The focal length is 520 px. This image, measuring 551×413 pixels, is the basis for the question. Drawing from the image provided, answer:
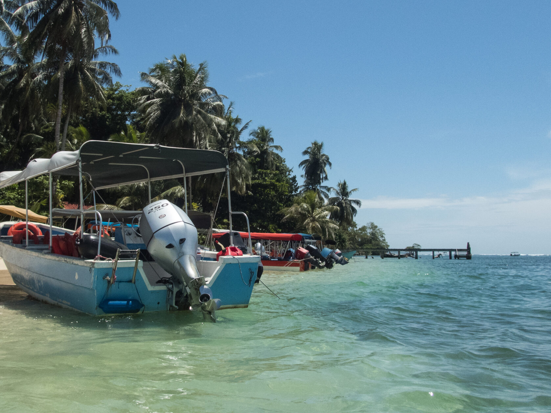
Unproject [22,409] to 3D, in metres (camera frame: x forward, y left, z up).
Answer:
(4.21, 2.04, -1.63)

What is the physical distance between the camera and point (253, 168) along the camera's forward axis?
48.8 metres

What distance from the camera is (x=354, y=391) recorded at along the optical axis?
5.35m

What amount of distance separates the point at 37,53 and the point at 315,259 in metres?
19.4

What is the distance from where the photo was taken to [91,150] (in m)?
8.36

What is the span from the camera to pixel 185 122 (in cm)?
3113

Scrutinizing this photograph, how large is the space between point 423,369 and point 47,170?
261 inches

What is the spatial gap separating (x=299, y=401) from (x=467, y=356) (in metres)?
3.34

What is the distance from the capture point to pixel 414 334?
29.4 feet

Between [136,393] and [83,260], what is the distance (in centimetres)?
356

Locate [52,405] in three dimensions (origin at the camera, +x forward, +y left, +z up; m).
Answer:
(4.34, 1.85, -1.65)

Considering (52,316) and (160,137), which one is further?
(160,137)

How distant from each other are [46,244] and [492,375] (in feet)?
28.7

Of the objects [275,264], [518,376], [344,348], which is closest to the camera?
[518,376]

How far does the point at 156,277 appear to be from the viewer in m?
8.22

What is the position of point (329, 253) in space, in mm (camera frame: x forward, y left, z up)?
(32359, -3238, -2800)

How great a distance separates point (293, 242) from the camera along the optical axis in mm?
31715

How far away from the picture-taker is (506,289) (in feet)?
66.5

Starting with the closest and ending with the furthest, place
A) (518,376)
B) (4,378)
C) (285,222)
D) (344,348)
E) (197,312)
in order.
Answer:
(4,378), (518,376), (344,348), (197,312), (285,222)

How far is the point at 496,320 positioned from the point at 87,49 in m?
23.6

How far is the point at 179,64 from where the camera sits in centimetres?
3214

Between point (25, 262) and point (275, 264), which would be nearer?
point (25, 262)

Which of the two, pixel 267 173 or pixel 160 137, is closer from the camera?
pixel 160 137
